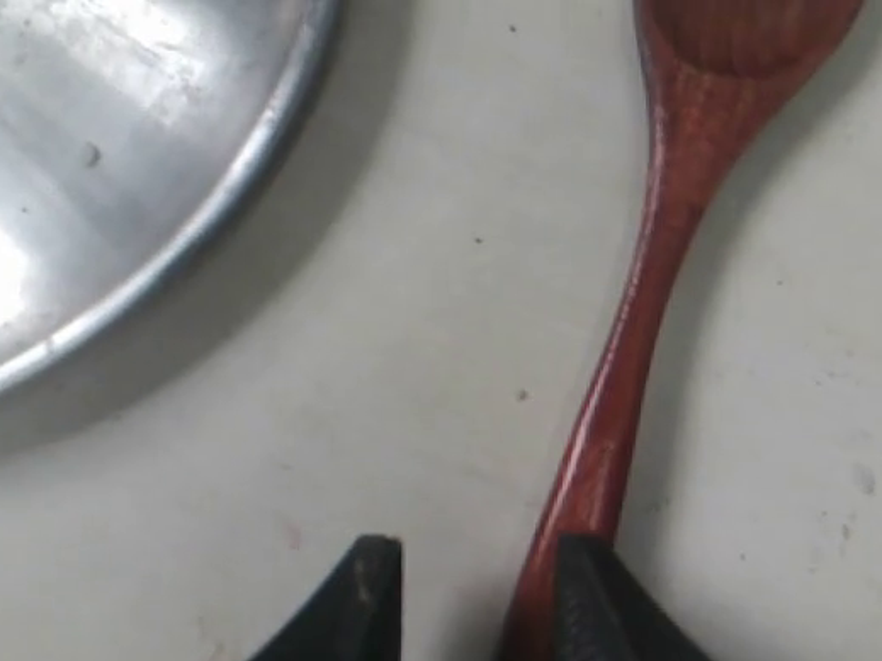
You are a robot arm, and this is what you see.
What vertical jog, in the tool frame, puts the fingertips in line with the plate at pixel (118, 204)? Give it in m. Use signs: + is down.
-0.05

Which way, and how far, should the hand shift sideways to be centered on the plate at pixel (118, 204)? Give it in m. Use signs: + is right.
-0.06

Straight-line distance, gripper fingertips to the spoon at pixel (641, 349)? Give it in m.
0.04

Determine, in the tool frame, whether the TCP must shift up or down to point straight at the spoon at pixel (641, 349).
up

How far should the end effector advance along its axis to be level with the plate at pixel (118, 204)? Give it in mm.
39

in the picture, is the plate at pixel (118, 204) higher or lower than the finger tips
higher

